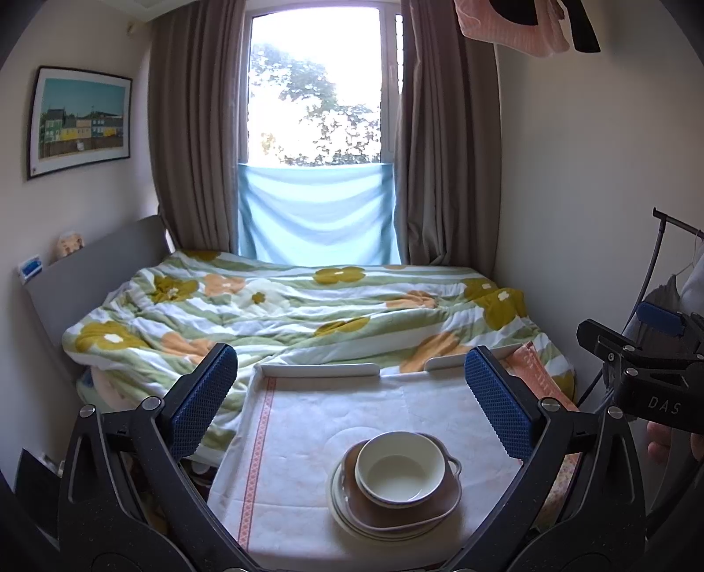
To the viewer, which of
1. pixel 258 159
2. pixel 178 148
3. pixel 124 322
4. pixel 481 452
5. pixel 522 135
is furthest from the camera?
pixel 258 159

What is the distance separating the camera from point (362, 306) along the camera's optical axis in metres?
1.158

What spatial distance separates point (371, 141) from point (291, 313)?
114.9 centimetres

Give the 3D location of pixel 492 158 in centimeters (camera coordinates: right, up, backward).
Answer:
(81.4, 64.9, -134.0)

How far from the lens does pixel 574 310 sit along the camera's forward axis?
836 mm

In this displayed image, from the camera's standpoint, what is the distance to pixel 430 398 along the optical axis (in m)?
0.493

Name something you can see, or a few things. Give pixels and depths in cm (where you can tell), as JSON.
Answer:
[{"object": "white bowl", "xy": [399, 467], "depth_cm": 30.4}, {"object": "brown plate", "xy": [440, 502]}, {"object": "cloth-covered table", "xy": [308, 418], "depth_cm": 45.3}]

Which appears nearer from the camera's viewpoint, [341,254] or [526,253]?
[526,253]

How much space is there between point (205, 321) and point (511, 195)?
65.48 inches

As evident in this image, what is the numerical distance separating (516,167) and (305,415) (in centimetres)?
149.6

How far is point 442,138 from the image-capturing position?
4.249ft

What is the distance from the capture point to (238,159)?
148.8 cm

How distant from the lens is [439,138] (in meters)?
1.304

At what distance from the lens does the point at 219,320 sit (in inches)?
41.02

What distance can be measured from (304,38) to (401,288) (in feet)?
5.478

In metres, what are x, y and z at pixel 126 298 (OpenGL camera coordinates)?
(-0.991, -0.125, -0.883)

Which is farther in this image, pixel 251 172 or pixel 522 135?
pixel 251 172

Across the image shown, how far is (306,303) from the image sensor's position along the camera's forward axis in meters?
1.185
